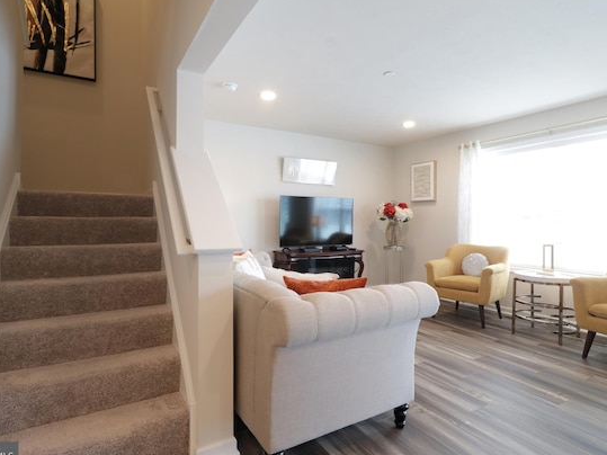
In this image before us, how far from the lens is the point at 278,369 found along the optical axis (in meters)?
1.48

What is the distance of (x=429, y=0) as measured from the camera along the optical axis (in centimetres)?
201

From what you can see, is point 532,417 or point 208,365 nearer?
point 208,365

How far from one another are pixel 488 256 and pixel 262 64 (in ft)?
11.1

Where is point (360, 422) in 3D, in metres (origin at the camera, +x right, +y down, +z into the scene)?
(0.33, 1.11, 1.95)

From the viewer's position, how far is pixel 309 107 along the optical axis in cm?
386

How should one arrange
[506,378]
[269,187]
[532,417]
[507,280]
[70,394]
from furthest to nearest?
[269,187] > [507,280] > [506,378] > [532,417] > [70,394]

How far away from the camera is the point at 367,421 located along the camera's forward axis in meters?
1.96

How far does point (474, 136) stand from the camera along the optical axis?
467cm

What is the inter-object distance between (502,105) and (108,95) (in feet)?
13.6

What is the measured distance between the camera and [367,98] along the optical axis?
3.57 m

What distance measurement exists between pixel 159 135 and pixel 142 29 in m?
1.93

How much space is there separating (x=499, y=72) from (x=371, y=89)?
1093 mm

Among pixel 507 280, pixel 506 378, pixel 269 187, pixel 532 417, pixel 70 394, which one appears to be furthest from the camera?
pixel 269 187

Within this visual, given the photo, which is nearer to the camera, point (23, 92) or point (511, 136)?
point (23, 92)

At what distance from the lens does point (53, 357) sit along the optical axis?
1.70 meters

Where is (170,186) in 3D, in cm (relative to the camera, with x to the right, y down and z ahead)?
(-75, -23, 192)

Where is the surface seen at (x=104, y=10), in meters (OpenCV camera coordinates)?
(-1.96, -2.13, 3.33)

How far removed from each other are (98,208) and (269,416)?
2121mm

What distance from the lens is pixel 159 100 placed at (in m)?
2.47

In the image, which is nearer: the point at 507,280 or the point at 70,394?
the point at 70,394

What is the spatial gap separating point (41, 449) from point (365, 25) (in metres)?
2.80

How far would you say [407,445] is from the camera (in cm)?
174
